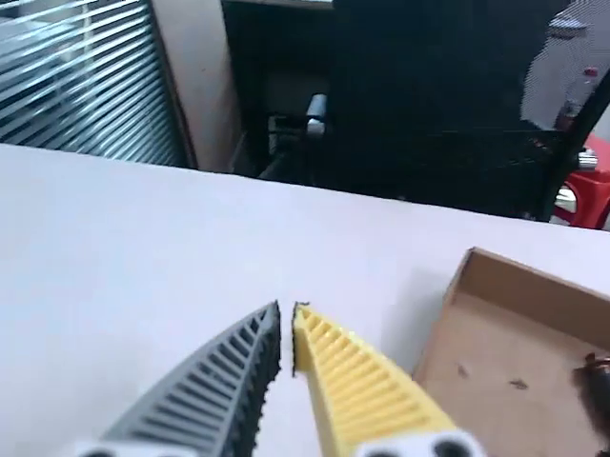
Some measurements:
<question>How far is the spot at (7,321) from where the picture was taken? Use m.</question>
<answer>approx. 0.273 metres</answer>
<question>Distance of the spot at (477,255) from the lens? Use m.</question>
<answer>approx. 0.320 metres</answer>
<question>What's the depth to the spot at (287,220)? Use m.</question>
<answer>approx. 0.404 metres</answer>
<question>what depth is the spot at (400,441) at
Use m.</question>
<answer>approx. 0.079 metres</answer>
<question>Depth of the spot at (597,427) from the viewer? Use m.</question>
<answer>approx. 0.268 metres</answer>
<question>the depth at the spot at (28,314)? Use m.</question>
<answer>approx. 0.279 metres</answer>
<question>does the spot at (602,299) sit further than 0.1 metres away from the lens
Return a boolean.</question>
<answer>true</answer>
